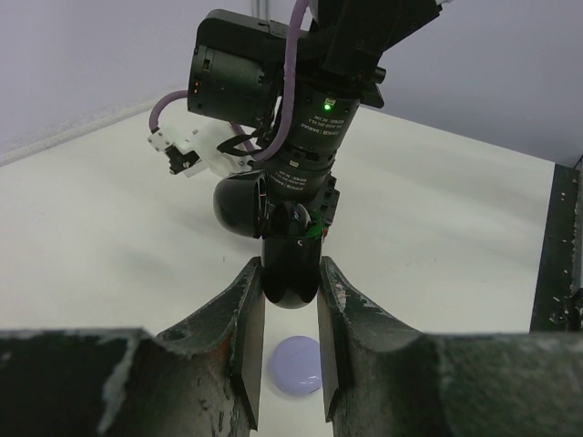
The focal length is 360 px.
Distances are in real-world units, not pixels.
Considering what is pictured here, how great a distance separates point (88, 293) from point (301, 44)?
0.31 meters

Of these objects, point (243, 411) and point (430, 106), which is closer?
point (243, 411)

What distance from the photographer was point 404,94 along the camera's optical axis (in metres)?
0.76

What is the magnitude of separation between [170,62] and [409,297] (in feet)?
2.10

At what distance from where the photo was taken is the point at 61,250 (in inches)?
15.56

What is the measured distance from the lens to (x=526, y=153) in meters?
0.70

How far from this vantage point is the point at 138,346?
0.03 m

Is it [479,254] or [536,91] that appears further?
[536,91]

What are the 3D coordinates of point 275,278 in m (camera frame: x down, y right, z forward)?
(0.021, -0.007, 0.123)

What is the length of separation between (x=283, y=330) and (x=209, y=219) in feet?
0.61

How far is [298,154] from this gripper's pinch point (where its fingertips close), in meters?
0.14

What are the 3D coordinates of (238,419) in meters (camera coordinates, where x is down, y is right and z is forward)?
(0.041, -0.012, 0.072)

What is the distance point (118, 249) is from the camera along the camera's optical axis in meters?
0.40

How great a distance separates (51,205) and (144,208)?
0.12m

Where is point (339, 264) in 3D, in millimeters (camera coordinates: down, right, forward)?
(52, 47, 400)

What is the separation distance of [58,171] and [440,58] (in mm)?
698

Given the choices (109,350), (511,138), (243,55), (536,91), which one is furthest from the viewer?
(511,138)

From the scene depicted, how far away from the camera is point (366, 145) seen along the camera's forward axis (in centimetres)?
62.3

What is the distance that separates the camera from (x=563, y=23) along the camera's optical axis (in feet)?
1.86

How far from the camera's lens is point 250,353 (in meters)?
0.09

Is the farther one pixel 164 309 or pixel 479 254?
pixel 479 254

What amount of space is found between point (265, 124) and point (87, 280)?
0.846 feet

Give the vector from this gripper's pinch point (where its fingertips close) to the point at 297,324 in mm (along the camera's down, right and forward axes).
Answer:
(82, 3, 188)

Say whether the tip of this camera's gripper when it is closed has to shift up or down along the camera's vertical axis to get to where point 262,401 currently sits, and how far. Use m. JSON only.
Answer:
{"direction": "down", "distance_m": 0.126}

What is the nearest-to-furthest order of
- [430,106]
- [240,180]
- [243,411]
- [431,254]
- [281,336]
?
[243,411] < [240,180] < [281,336] < [431,254] < [430,106]

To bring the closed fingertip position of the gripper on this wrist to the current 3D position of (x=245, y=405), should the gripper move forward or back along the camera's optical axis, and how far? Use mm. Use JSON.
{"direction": "back", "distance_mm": 68}

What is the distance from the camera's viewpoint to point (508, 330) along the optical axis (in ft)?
1.13
